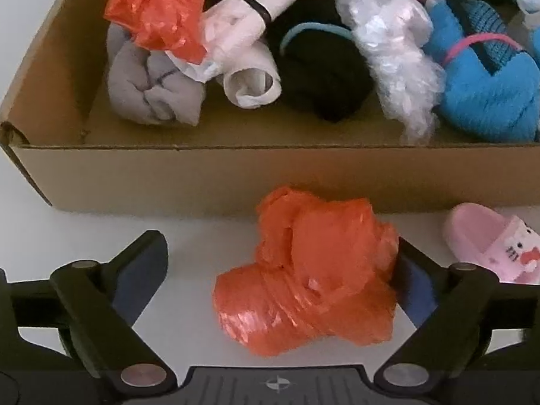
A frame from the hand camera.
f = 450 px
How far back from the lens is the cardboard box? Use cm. As far as I can tell, the cardboard box is 14.4 cm from the camera.
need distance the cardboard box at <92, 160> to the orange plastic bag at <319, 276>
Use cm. The Euclidean distance from the cardboard box at <92, 160> to the orange plastic bag at <319, 276> measures 8.5 cm.
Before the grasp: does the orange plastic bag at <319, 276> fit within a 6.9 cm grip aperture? yes
